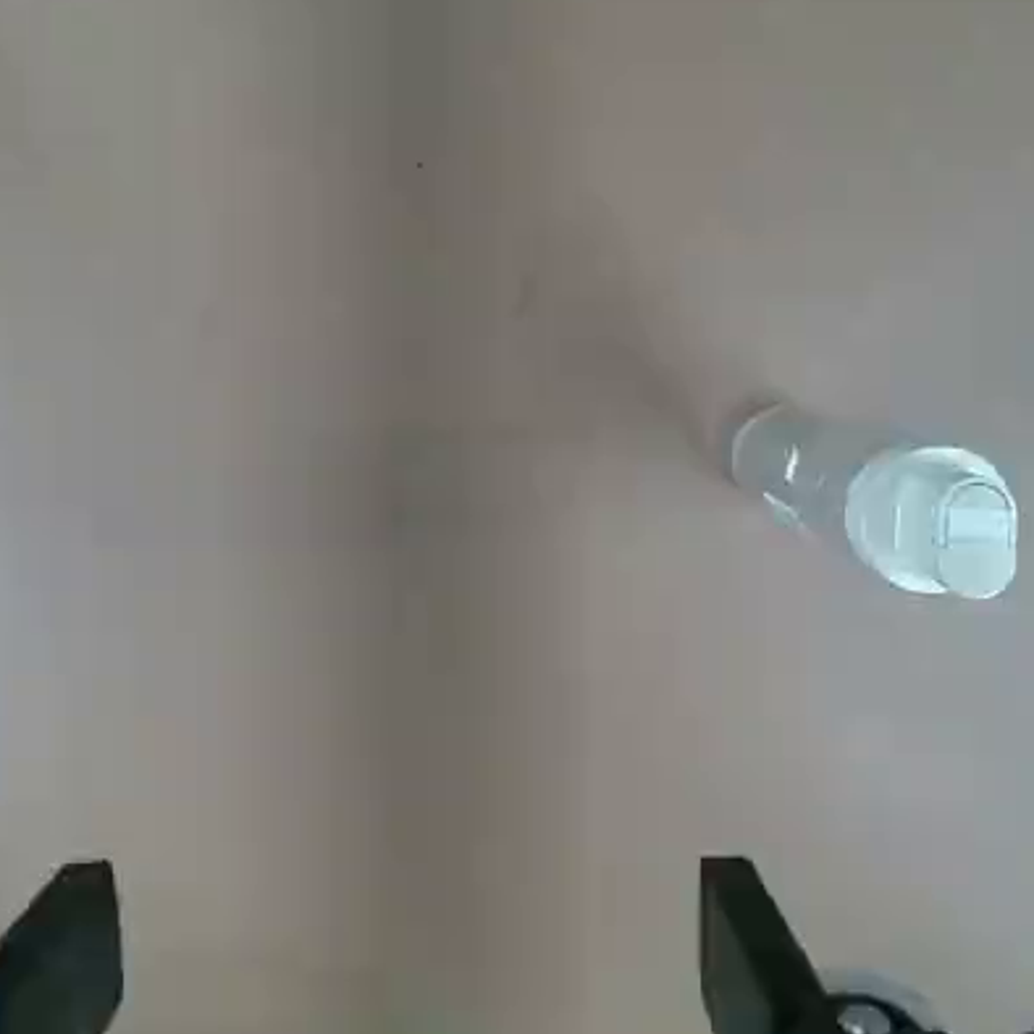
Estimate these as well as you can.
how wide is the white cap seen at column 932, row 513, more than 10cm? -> Nope.
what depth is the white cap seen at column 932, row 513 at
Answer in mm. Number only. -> 383
